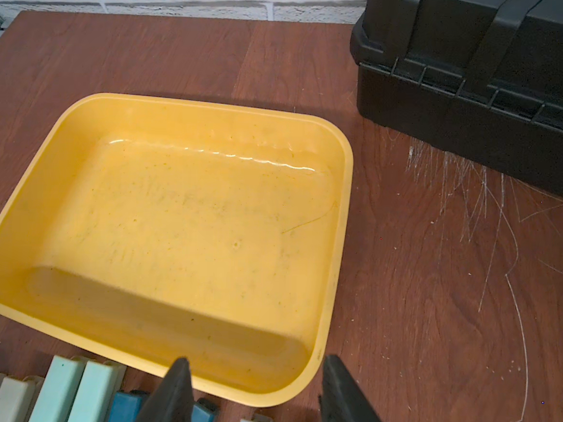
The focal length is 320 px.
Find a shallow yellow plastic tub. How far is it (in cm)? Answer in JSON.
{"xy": [160, 249], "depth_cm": 36.8}
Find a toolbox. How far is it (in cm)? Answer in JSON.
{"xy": [545, 44], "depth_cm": 22.5}
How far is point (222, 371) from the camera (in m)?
0.297
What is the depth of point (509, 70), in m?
0.251
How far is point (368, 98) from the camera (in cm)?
36.8
